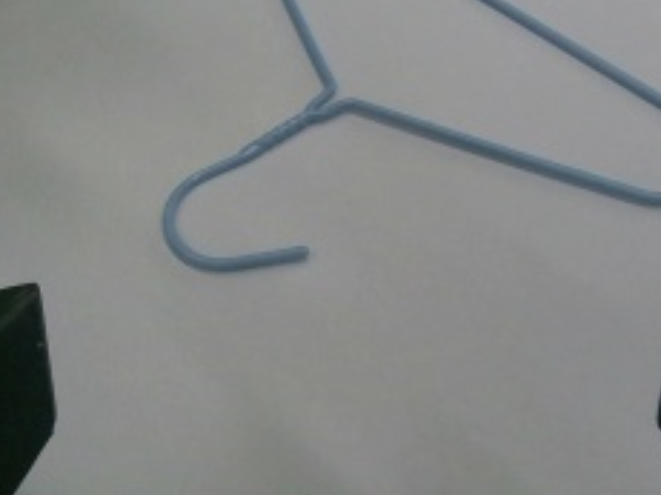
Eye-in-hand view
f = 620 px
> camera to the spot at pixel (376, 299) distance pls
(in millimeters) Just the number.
223
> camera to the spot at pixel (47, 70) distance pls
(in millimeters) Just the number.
285
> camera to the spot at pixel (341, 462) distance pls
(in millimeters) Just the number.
191
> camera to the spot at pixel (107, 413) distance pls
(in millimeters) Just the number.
198
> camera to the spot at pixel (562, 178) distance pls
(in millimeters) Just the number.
253
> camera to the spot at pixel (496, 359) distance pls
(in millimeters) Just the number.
211
